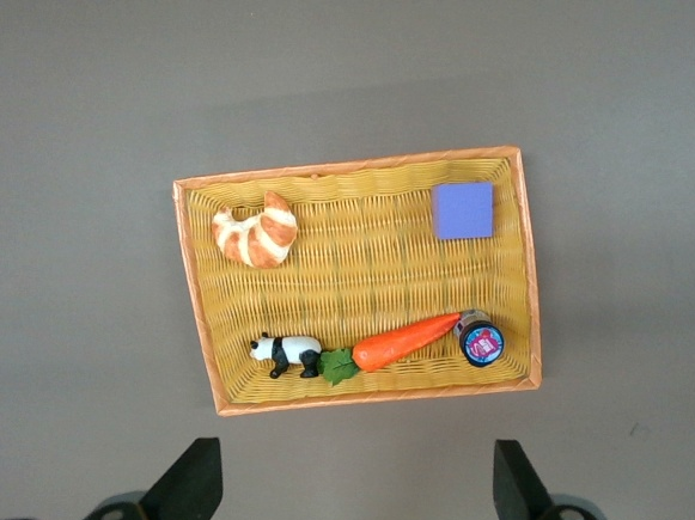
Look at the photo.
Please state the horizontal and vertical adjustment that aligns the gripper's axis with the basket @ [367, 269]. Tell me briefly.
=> The gripper should go 1.4 centimetres left and 5.3 centimetres up.
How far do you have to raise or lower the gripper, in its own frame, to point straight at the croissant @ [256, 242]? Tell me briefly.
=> Move 8.7 centimetres up.
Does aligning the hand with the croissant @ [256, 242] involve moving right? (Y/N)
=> N
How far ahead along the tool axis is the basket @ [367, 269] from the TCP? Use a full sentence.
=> Counting only the direction the gripper points, the basket @ [367, 269] is ahead of the jaw tips by 43.2 centimetres.
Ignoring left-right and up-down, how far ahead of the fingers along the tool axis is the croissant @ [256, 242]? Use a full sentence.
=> The axial distance from the jaws to the croissant @ [256, 242] is 38.5 centimetres.
